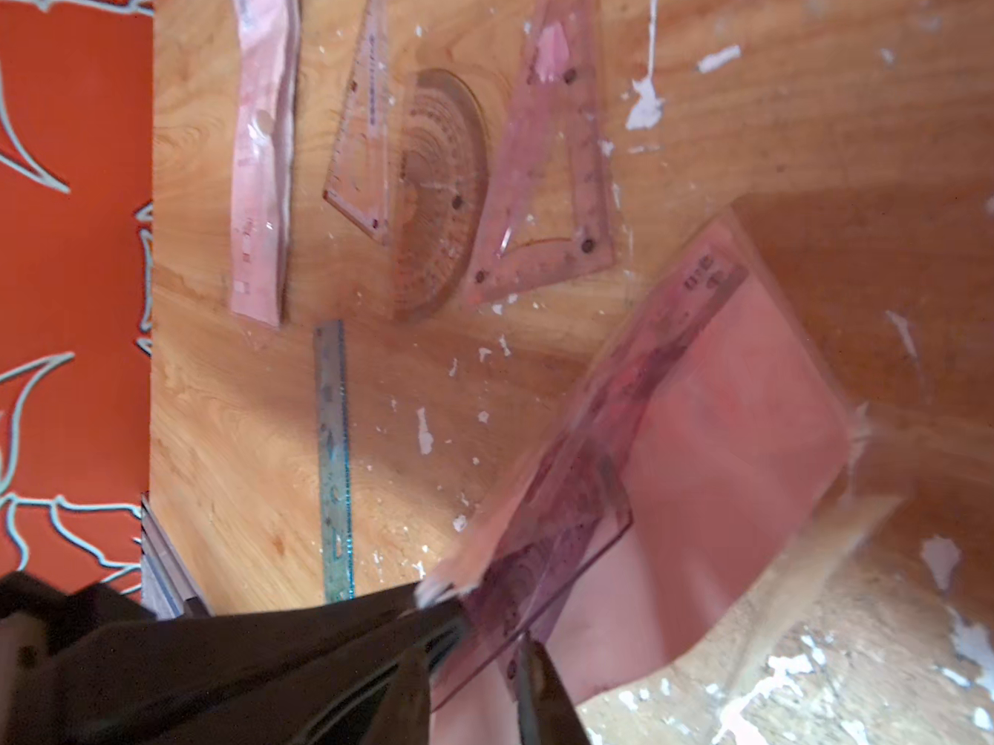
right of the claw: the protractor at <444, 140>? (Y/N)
N
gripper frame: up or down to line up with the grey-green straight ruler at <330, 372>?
It's down.
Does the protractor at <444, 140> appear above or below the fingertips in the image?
The protractor at <444, 140> appears above the fingertips in the image.
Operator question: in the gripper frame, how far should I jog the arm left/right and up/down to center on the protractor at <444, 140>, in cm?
Shift 1.5 centimetres left and 8.1 centimetres up.
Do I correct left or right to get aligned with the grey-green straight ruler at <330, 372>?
Left, judging by the image.
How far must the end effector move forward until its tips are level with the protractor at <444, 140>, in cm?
Around 16.2 centimetres forward.
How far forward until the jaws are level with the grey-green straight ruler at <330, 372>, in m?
Something like 0.187 metres.
